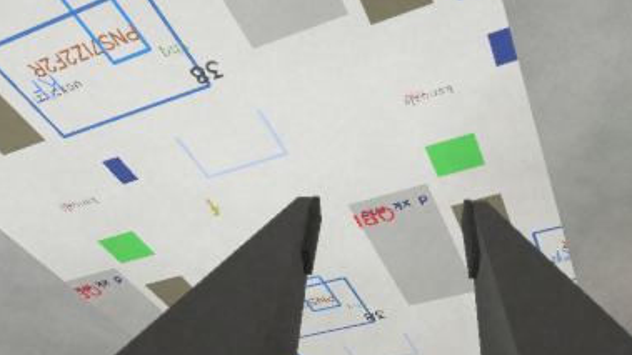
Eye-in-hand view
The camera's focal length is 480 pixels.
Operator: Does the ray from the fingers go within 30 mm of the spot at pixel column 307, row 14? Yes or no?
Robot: no
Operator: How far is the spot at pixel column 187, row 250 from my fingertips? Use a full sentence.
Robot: Distance from the claw tips to the spot at pixel column 187, row 250 is estimated at 120 mm.
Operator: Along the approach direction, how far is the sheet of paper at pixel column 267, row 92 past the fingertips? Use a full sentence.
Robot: The fingertips would draw level with the sheet of paper after a forward move of 44 mm.
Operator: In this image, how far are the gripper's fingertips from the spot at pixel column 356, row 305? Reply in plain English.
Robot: Distance from the fingertips to the spot at pixel column 356, row 305: 121 mm.
